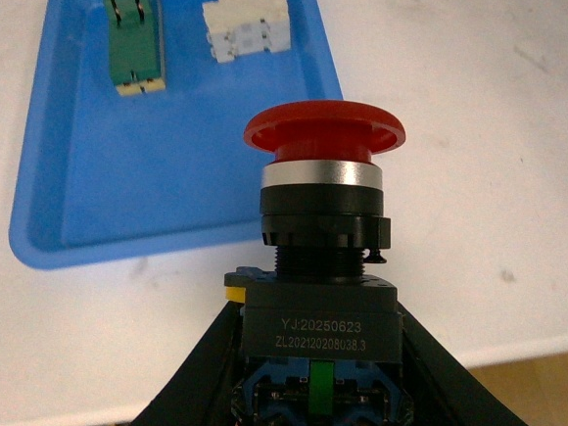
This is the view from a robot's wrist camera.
distance from the button near <325, 217> to point <213, 164> is roughly 0.263 meters
The button near <325, 217> sits 0.077 meters from the camera.
Looking at point <180, 221> and point <140, 393>, the one further back is point <180, 221>.
Taking depth into account, point <180, 221> and point <56, 144> are 0.130 meters apart.
Along the camera's viewing axis, point <466, 343> is 0.266 meters out.
Of point <213, 164> and point <232, 329>, the lower depth value goes to point <232, 329>.
